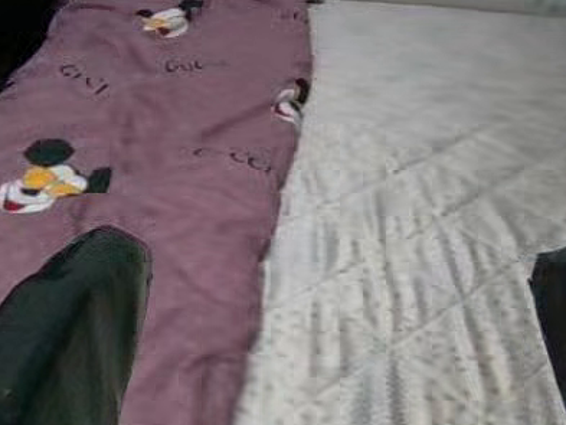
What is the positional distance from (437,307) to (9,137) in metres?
0.540

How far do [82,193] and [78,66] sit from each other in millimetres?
291

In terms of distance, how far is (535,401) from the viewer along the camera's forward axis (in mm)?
465

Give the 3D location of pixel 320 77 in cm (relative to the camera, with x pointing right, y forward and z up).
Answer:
(5.9, 92.5, 21.2)

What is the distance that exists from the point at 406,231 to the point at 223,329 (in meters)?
0.253

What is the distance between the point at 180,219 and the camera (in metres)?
0.585

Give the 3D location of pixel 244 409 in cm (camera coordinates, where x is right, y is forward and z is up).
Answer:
(-3.0, 45.0, -15.3)

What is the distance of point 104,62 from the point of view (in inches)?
33.94

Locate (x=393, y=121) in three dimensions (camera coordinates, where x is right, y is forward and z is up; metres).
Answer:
(0.156, 0.825, 0.127)

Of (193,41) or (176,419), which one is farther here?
(193,41)

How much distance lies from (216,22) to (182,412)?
2.418ft

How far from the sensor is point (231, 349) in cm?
46.2

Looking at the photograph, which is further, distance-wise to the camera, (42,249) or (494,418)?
(42,249)

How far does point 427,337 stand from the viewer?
513 mm

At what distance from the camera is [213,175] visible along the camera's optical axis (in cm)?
64.9

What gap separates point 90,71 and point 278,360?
552 mm

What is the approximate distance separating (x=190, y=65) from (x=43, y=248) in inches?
15.99

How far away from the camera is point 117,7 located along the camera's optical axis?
1.001m

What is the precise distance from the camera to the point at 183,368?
430 mm

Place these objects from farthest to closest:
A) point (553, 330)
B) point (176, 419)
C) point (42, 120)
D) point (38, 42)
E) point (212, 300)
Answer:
point (38, 42), point (42, 120), point (212, 300), point (176, 419), point (553, 330)

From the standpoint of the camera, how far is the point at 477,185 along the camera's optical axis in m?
0.710

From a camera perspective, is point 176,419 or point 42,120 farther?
point 42,120

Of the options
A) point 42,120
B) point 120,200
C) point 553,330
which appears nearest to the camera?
point 553,330
